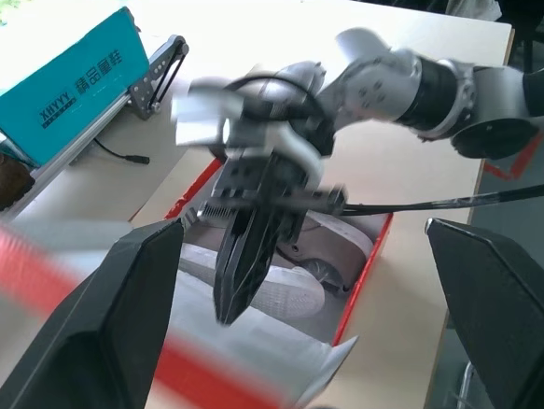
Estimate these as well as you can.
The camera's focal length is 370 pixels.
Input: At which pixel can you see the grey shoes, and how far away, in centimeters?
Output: (304, 258), 36 cm
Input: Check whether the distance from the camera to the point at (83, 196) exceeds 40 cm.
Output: Yes
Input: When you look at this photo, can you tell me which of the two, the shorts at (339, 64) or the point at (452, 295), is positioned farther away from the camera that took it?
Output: I don't see any shorts in this image.
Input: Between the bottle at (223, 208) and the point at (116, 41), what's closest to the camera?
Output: I don't see a bottle.
